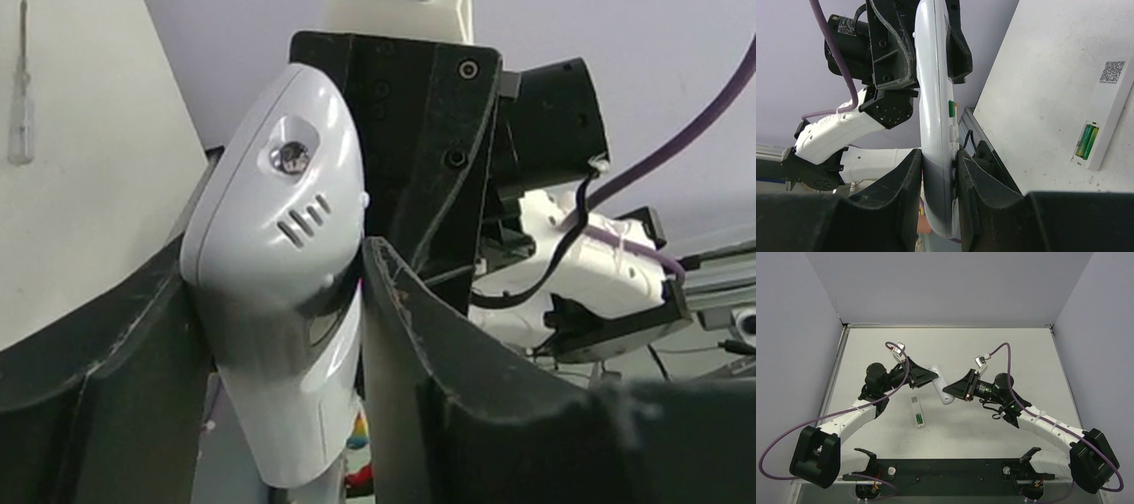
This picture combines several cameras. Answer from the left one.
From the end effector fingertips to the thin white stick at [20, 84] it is 16.6 in.
